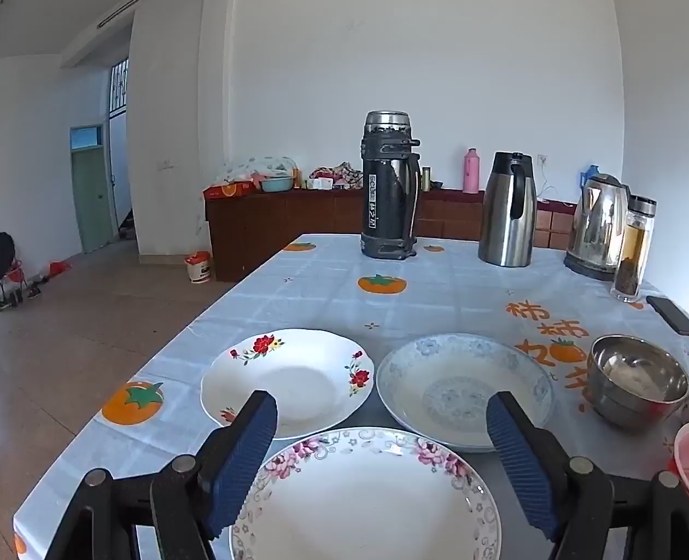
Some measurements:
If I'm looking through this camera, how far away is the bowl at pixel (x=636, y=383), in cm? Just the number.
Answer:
25.7
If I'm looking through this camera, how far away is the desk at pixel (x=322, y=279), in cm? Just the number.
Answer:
64.1
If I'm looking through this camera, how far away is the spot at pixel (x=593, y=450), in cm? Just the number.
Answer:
21.5
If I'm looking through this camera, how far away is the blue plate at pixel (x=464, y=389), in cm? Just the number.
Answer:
32.0
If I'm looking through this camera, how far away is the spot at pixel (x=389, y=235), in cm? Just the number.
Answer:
73.1
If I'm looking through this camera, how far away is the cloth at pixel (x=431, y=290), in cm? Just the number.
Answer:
57.5
